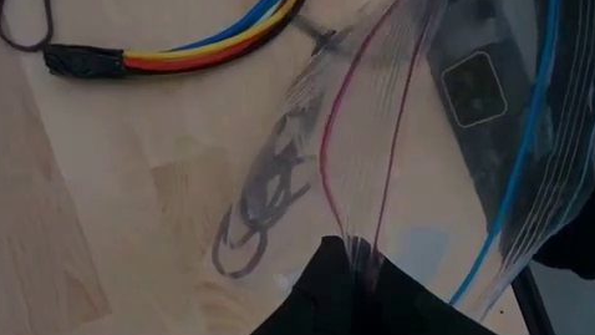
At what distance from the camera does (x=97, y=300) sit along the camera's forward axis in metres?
0.214

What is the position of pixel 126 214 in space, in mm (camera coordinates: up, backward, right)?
(-26, -224, -94)

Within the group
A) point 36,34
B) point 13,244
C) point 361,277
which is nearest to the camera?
point 361,277

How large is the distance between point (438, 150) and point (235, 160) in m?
0.143

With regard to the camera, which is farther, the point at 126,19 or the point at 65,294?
the point at 126,19

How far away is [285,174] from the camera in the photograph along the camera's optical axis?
251 mm

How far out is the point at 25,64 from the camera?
225mm

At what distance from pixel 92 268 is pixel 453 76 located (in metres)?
0.252

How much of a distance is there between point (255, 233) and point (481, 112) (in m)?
0.168

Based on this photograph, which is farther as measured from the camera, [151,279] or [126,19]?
[126,19]

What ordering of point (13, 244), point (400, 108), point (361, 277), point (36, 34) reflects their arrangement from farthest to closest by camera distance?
1. point (400, 108)
2. point (36, 34)
3. point (13, 244)
4. point (361, 277)

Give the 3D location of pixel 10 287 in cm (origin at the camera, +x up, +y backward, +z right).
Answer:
(-6.0, -20.5, -14.5)

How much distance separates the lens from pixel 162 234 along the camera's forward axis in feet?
0.746

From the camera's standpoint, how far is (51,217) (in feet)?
0.706

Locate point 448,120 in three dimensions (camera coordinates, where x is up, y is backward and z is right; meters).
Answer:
(0.034, -0.288, 0.109)

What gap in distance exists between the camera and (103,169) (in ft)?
0.740

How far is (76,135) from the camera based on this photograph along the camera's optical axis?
0.225m

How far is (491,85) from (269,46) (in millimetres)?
144

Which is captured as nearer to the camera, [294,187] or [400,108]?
[294,187]

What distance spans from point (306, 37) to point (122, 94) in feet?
0.394

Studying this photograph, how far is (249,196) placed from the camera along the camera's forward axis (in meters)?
0.244

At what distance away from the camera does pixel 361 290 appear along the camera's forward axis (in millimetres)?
81

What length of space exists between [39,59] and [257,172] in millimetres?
134
